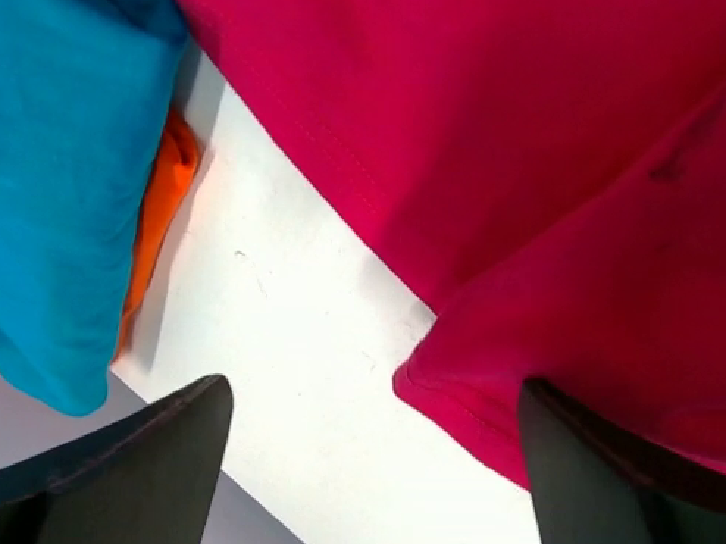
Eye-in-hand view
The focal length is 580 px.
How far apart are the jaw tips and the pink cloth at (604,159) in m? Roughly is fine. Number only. 0.08
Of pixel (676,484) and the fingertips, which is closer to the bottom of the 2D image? pixel (676,484)
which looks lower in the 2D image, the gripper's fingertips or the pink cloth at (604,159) the gripper's fingertips
